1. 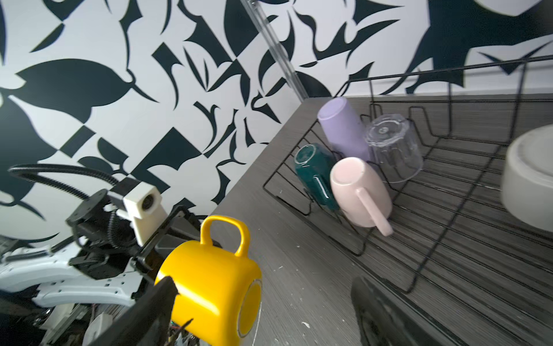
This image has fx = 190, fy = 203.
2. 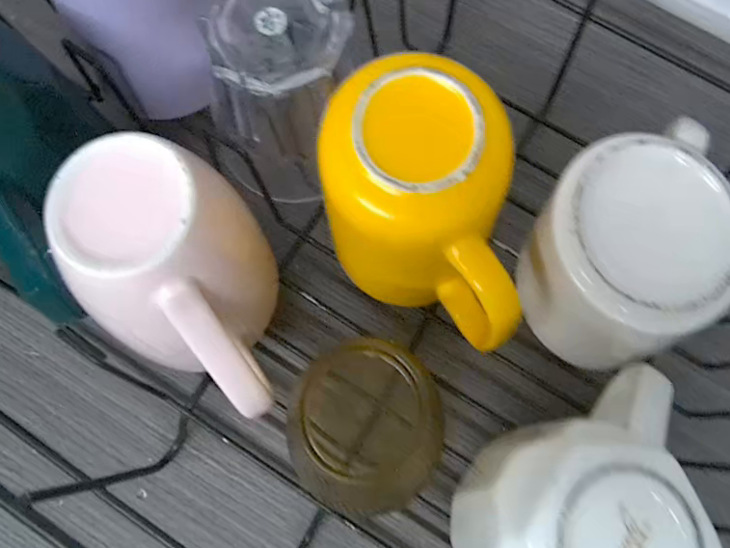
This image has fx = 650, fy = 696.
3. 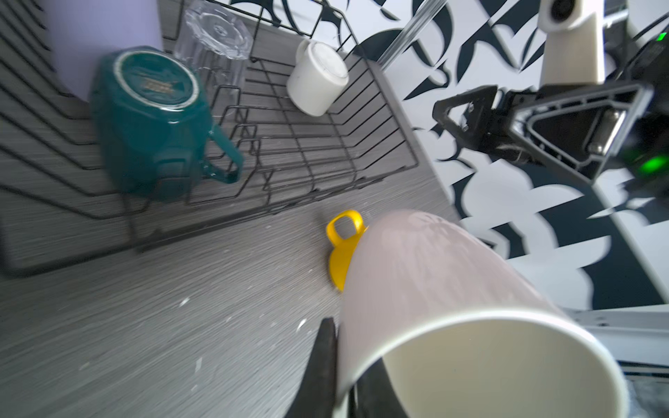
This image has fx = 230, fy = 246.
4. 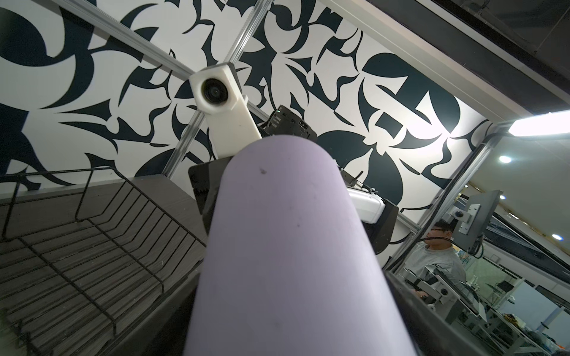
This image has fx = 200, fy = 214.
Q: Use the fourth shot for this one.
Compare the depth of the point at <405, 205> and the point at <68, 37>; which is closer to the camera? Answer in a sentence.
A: The point at <68, 37> is nearer.
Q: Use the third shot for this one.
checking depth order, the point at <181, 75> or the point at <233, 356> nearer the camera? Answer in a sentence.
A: It's the point at <181, 75>.
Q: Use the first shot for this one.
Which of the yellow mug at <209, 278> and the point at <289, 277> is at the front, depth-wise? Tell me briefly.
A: The yellow mug at <209, 278>, I think.
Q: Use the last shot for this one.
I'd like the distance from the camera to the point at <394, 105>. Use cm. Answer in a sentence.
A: The depth is 79.6 cm.
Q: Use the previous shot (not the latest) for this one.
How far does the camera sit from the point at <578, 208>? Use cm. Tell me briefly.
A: 57.9 cm.
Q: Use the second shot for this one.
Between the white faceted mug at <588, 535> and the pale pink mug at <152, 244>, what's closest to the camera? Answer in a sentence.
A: It looks like the white faceted mug is nearer.
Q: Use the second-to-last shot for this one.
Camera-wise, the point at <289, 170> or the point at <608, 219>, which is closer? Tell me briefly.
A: Should be the point at <289, 170>.
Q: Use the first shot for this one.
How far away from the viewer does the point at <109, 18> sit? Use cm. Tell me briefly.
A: Roughly 53.1 cm from the viewpoint.
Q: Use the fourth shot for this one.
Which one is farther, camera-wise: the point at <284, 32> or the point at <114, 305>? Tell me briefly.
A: the point at <284, 32>
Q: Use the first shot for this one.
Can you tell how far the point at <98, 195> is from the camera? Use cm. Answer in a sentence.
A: Its depth is about 29.6 cm.
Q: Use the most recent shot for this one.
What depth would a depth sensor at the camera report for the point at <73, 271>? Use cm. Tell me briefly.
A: Depth: 38.5 cm.
